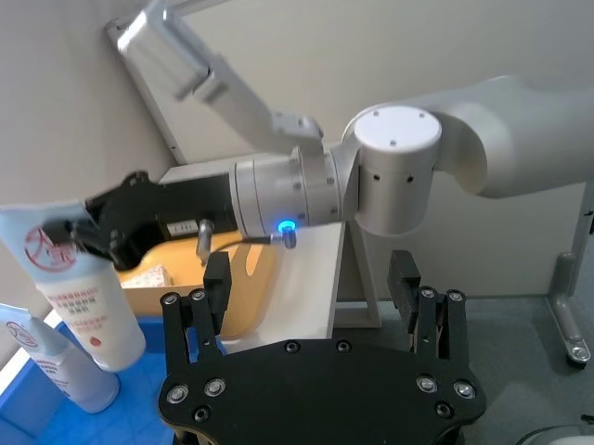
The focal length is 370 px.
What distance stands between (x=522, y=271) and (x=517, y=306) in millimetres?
246

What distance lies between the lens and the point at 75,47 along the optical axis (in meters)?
0.723

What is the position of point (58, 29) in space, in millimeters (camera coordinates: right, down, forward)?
(-452, -368, 684)

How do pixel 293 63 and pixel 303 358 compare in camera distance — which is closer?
pixel 303 358

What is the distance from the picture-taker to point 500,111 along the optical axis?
26.5cm

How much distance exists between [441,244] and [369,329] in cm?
47.1

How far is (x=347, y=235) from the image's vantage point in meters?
1.100

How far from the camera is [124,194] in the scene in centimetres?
27.1

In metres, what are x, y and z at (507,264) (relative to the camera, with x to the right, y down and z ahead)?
(0.635, 0.126, 1.091)

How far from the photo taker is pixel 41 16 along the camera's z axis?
65.4 centimetres

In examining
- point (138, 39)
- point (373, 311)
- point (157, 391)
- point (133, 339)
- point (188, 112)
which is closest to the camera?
point (138, 39)

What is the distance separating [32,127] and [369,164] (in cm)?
66.8

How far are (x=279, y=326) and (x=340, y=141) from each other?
0.545 metres

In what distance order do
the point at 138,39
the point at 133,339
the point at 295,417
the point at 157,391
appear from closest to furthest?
1. the point at 295,417
2. the point at 138,39
3. the point at 133,339
4. the point at 157,391

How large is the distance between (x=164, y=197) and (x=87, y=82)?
654 millimetres

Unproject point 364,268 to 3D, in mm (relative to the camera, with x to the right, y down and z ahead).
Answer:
(216, 145, 1161)

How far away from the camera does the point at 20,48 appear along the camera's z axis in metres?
0.619

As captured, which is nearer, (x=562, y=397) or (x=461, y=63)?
(x=461, y=63)

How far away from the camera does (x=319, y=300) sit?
51.0 cm

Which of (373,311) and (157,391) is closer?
(157,391)

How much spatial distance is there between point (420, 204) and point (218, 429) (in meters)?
0.211

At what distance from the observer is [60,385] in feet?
1.366

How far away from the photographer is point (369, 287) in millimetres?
1213
